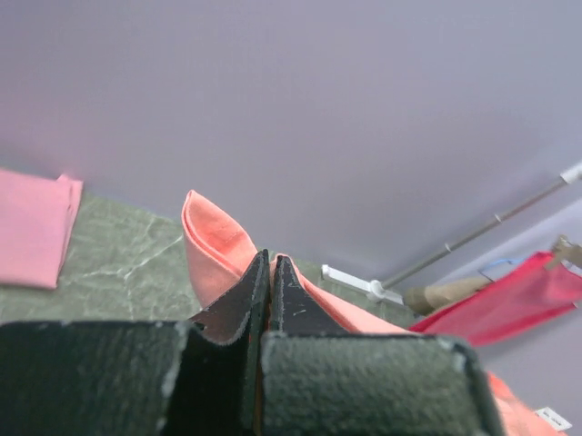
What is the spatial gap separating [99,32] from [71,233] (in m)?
0.332

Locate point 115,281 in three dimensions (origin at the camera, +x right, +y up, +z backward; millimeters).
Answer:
(-299, -104, -605)

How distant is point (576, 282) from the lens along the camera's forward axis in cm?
58.3

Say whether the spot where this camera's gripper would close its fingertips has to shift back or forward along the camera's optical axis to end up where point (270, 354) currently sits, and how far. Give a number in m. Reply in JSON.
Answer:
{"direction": "back", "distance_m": 0.117}

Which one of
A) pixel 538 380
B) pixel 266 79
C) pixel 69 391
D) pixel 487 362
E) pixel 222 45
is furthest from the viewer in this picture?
pixel 487 362

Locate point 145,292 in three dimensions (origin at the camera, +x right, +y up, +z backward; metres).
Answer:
(-0.254, -0.128, -0.623)

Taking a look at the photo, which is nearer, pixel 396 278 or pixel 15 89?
pixel 15 89

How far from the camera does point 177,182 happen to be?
2.228 feet

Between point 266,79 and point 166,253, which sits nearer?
point 266,79

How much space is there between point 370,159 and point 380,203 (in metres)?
0.130

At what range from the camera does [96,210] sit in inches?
26.01

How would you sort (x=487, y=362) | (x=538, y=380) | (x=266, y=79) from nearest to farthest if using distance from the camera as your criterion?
(x=266, y=79)
(x=538, y=380)
(x=487, y=362)

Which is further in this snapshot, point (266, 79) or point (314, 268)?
point (314, 268)

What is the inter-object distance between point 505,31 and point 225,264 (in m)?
0.574

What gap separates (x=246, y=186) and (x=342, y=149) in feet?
0.651

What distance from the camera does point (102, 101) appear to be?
0.543 metres

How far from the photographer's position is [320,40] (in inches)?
19.63

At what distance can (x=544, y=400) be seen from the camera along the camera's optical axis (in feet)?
2.401

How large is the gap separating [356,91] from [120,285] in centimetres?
50.8

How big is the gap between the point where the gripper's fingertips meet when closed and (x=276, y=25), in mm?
434

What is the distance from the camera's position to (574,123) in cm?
64.0

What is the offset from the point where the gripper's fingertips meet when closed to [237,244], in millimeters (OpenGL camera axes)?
(-17, 7, -6)

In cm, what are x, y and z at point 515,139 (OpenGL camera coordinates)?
(42.1, 15.1, -65.8)

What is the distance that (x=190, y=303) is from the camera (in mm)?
660

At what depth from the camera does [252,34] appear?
485 mm

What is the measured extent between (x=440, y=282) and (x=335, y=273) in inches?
12.58

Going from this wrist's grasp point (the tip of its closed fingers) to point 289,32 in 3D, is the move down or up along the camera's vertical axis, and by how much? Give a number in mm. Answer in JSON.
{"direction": "up", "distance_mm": 277}
